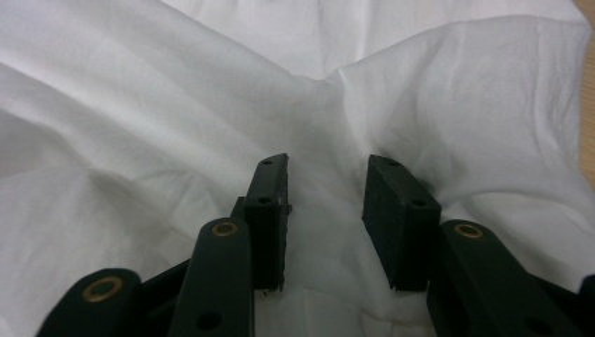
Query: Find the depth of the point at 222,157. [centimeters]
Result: 12.7
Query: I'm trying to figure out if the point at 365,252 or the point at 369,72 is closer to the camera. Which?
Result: point at 365,252
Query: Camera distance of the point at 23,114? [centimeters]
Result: 12.8
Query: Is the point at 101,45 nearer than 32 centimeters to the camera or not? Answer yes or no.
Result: yes
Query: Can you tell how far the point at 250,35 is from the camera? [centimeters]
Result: 15.1
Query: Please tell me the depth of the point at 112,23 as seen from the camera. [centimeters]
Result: 14.6
